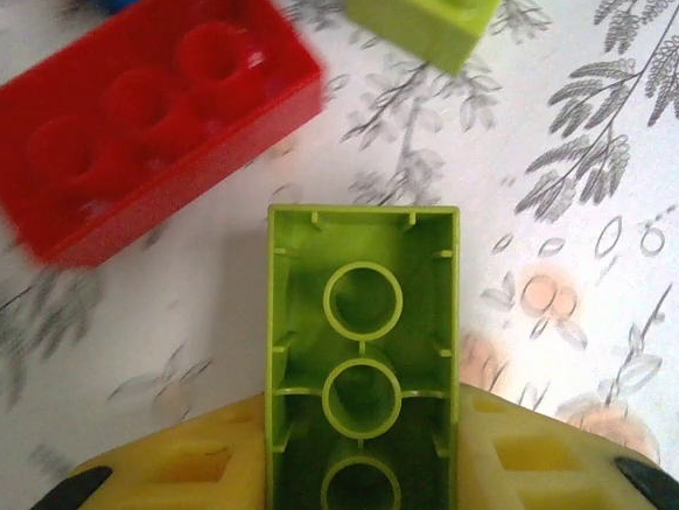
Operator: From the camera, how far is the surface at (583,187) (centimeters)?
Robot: 10.9 cm.
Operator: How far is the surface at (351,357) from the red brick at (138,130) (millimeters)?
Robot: 57 mm.
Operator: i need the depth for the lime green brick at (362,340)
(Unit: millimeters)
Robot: 77 mm.
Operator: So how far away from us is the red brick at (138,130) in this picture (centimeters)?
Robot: 8.3 cm.
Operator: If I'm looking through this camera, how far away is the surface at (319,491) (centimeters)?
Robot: 8.4 cm.
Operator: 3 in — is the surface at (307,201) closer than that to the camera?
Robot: No.
